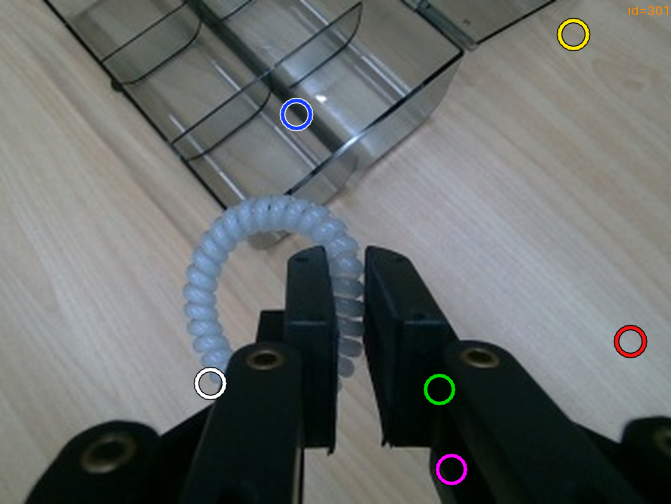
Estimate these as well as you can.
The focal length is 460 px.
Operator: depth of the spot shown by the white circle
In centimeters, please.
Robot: 20.1 cm
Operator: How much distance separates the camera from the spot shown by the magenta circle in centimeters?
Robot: 6.9 cm
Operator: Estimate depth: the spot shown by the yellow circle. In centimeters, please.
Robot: 25.7 cm
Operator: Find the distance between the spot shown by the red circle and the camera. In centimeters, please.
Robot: 21.5 cm
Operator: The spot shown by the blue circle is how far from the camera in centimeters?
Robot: 23.7 cm
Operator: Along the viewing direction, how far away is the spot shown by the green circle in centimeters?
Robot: 7.5 cm
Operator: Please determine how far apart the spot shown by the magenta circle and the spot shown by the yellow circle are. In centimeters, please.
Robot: 26.6 cm
